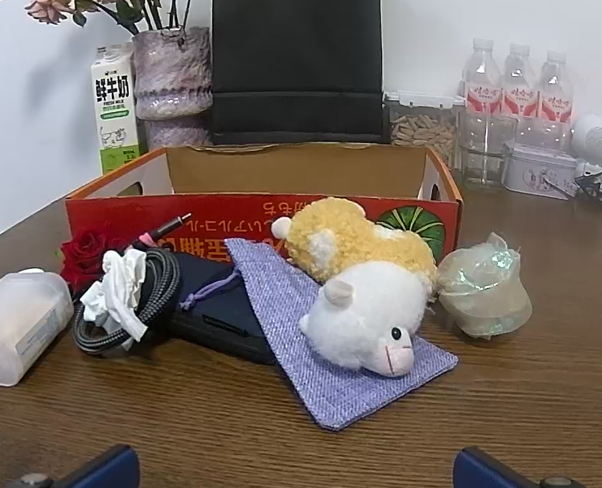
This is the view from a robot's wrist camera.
Along the camera's viewing axis, the plush at (362,289) is 25.6 centimeters out.
Checking the spot at (282,7) against the spot at (212,330), the one with less depth is the spot at (212,330).
Going straight from the purple pouch at (349,380) to the plush at (362,289) covers 5.0 centimeters.
The camera depth at the purple pouch at (349,380) is 25.3 centimeters.
The distance between the lens and the spot at (95,182) is 43.9 centimeters.
Measured from the camera, the spot at (112,260) is 29.0 centimeters away.
The depth of the spot at (101,348) is 28.8 centimeters.
From the viewpoint of this photo, the spot at (496,281) is 28.1 centimeters away.
